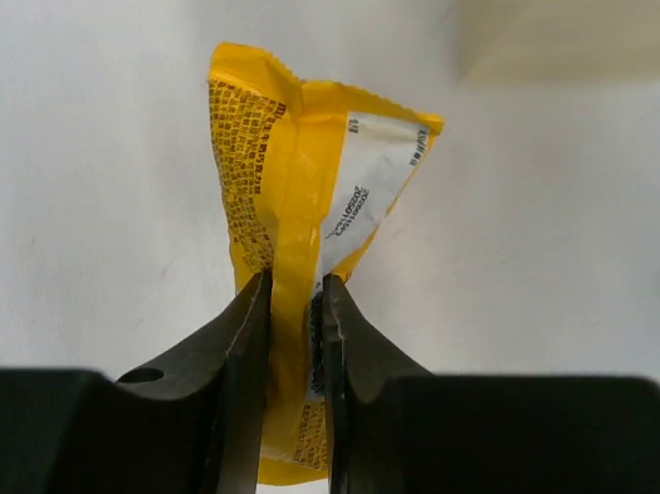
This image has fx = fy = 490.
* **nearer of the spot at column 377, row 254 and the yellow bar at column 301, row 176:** The yellow bar at column 301, row 176.
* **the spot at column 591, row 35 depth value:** 259 millimetres.
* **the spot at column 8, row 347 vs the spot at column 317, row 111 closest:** The spot at column 317, row 111.
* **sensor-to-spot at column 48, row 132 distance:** 283 millimetres.
